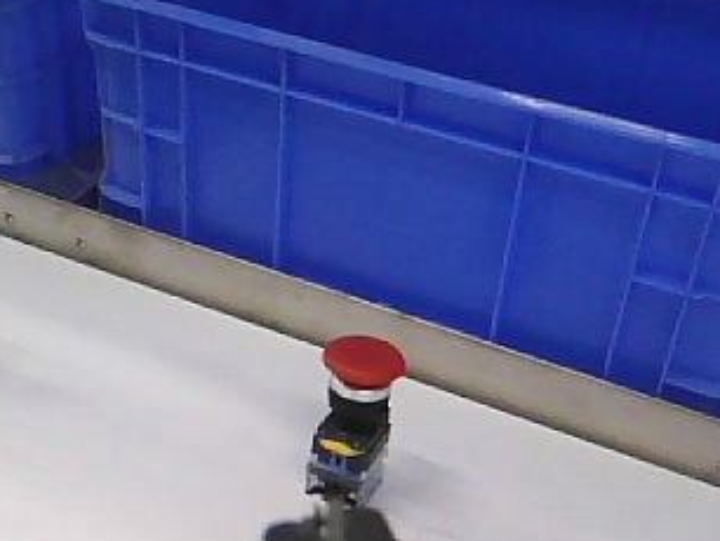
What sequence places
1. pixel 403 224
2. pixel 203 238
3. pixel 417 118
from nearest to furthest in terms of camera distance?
pixel 417 118 → pixel 403 224 → pixel 203 238

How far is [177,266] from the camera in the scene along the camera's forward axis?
711mm

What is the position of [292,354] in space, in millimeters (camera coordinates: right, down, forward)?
(-39, 49, 673)

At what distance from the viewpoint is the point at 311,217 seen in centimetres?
66.5

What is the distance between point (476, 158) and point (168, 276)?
224 mm

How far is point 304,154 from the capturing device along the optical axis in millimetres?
644

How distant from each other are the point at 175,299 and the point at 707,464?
32.1 cm

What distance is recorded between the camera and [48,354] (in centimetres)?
63.7

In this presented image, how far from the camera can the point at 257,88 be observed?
633mm

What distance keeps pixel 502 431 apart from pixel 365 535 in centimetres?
53.2

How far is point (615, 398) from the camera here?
24.56 inches

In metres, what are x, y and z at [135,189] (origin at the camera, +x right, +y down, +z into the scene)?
(-0.140, -0.050, 0.714)

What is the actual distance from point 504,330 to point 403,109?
138 mm

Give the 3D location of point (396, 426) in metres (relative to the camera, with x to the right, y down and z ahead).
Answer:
(0.019, 0.084, 0.621)

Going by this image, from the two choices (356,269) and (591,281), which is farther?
(356,269)

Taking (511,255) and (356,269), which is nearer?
(511,255)

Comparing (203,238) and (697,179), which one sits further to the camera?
(203,238)

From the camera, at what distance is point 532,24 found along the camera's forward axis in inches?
34.21

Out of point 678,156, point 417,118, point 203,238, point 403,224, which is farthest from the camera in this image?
point 203,238

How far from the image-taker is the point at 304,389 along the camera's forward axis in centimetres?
64.1

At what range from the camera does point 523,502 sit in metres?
0.577

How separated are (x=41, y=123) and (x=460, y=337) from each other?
31.7 centimetres

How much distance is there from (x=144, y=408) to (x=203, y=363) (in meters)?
0.057
